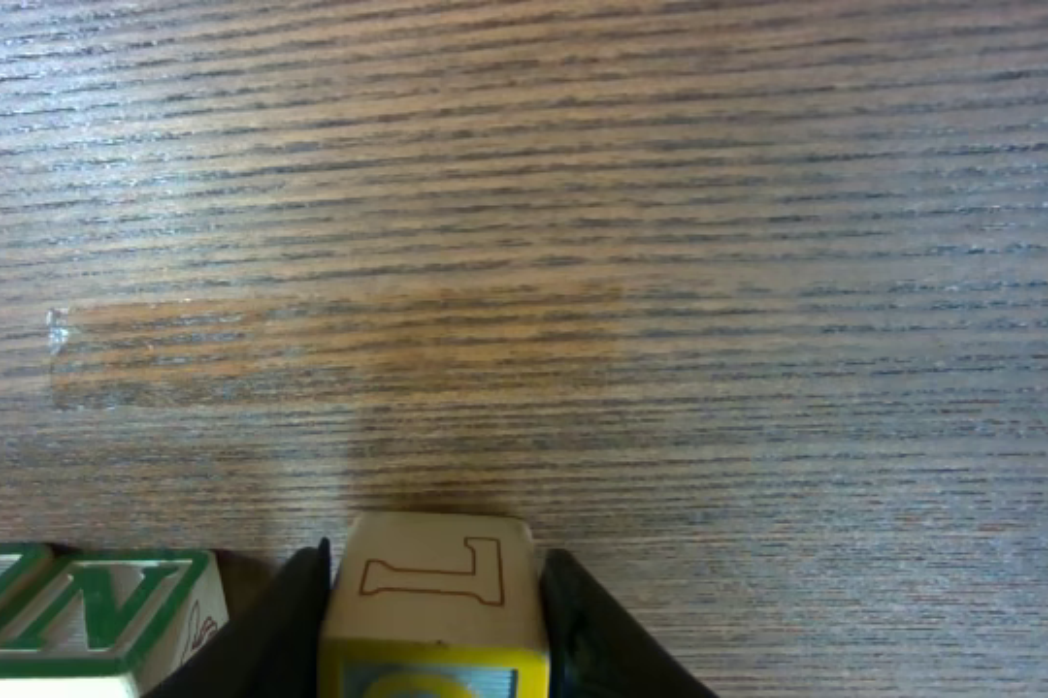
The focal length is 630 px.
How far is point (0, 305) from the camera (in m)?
0.100
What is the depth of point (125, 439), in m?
0.106
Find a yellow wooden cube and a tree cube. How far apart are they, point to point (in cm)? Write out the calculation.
Yellow wooden cube: at (433, 623), depth ≈ 7.6 cm
Tree cube: at (115, 619), depth ≈ 9.4 cm
Offset in the image plane ≈ 4.8 cm
Depth offset = 9.4 - 7.6 = 1.8 cm
Distance = sqrt(offset in the image plane^2 + depth offset^2) = sqrt(4.8^2 + 1.8^2) = 5.1 cm
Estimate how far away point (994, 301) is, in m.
0.091
